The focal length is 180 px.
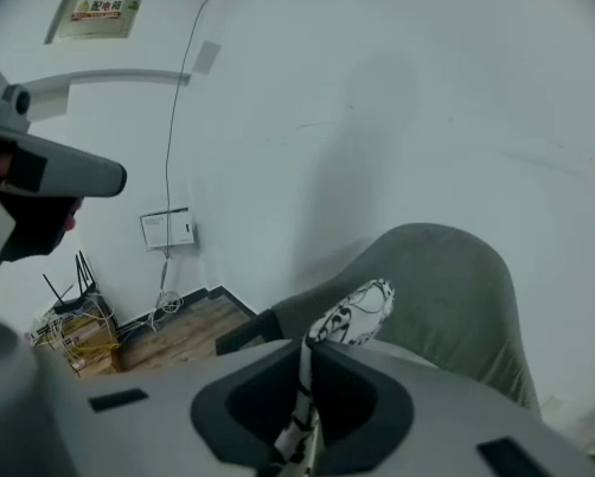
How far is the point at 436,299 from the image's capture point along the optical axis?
0.280 m

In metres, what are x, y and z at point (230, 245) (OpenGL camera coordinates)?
(-0.379, -0.034, -0.982)

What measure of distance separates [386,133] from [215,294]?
53.86 inches

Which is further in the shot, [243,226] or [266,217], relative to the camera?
[243,226]

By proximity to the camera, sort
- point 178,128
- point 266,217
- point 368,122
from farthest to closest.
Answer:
point 178,128 → point 266,217 → point 368,122

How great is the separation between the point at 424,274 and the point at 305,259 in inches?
16.13

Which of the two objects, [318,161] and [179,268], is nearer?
[318,161]

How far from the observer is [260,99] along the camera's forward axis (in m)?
0.615

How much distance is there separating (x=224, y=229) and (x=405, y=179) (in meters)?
0.913

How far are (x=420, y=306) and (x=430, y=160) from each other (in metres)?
0.318

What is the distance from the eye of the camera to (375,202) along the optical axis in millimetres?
438

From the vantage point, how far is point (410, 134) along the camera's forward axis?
0.342 metres

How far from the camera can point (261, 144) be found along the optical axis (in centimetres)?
66.1

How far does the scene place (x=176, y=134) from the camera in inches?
33.53

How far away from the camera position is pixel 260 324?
0.290 meters

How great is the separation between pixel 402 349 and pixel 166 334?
123.9cm

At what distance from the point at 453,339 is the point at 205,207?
1.297m

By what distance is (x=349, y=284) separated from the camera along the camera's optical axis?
1.141 ft

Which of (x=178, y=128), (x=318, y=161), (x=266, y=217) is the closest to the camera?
(x=318, y=161)

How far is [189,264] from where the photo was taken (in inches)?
43.29

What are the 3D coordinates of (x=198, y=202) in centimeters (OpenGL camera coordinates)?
(-62.2, 23.3, -105.0)

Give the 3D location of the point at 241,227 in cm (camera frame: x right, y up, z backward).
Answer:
(-27.9, 5.7, -87.2)

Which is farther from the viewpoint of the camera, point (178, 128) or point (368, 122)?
point (178, 128)
